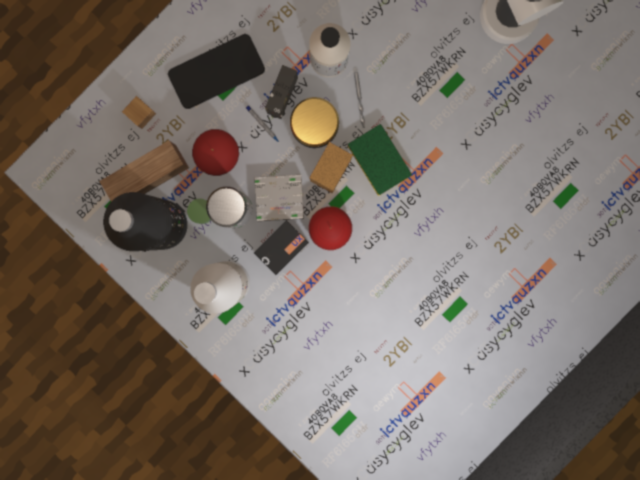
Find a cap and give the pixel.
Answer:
(198,211)

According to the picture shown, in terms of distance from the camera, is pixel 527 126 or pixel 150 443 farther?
pixel 150 443

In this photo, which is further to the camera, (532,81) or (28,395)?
(28,395)

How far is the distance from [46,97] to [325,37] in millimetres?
1334

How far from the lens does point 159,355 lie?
2.380 metres

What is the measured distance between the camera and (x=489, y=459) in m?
1.446

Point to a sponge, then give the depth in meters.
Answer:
(379, 159), 1.442 meters

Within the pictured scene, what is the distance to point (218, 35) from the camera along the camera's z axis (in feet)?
4.810

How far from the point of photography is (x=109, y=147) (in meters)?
1.466

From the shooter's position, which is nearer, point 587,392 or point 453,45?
point 587,392

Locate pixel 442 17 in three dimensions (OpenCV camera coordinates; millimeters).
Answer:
(215, -390, 1466)

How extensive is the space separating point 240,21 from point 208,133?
0.219 metres

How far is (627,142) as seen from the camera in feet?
4.810

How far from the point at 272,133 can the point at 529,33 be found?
1.553ft

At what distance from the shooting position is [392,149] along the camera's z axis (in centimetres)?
144.2

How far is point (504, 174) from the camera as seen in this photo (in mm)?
1466

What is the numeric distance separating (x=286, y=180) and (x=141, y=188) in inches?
9.64

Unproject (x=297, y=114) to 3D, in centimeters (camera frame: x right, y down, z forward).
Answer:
(-3.8, -21.5, 143.1)

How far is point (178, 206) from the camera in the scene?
56.97 inches
